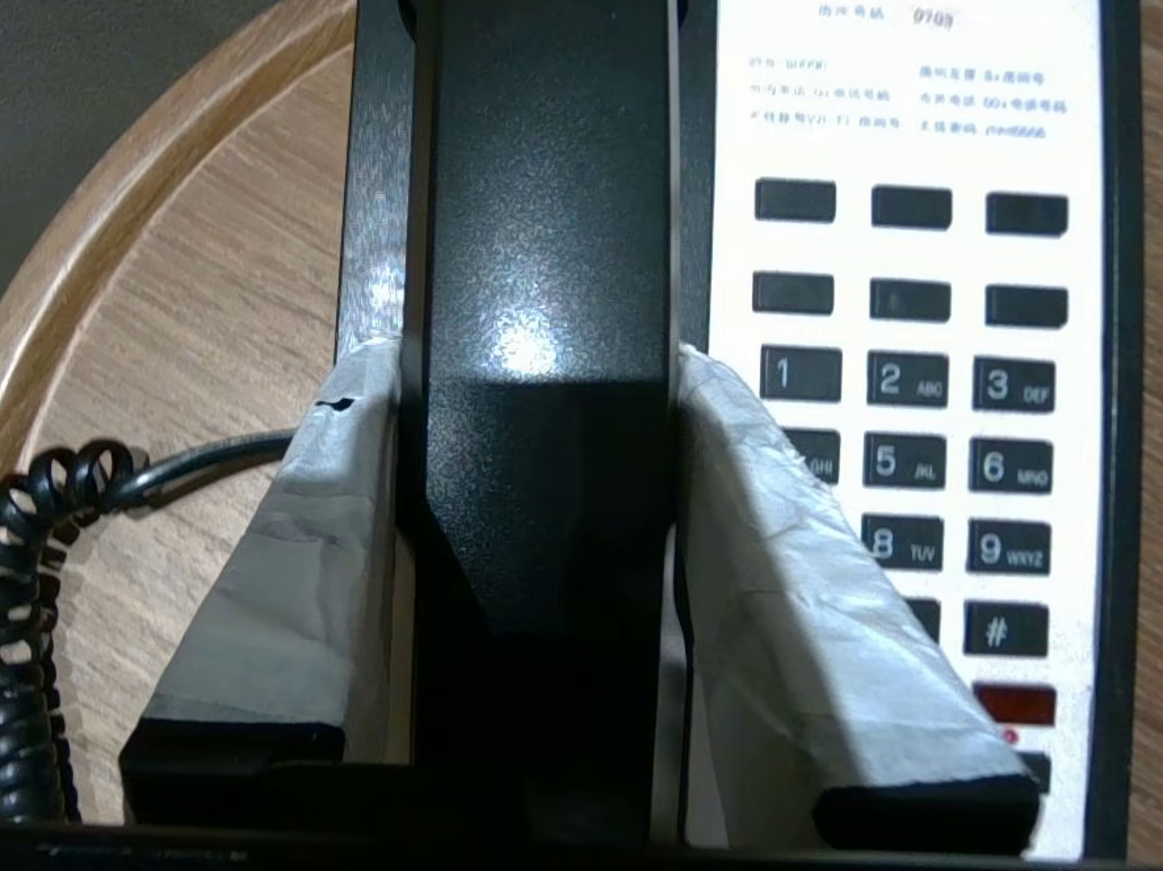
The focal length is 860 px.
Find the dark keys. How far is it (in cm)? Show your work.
Position in the image: (903, 378)
Endpoints: (868, 377), (948, 381)
Size in the image = sqrt((948 - 868)^2 + (381 - 377)^2) = 80 px
Real size: about 1.5 cm
Depth = focal length * real size / size in the image = 860 * 1.5 / 80 = 16.1 cm
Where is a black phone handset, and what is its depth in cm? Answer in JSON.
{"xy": [544, 256], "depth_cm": 10.2}
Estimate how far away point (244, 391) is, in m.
0.208
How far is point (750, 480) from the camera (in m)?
0.084
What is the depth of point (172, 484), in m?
0.202
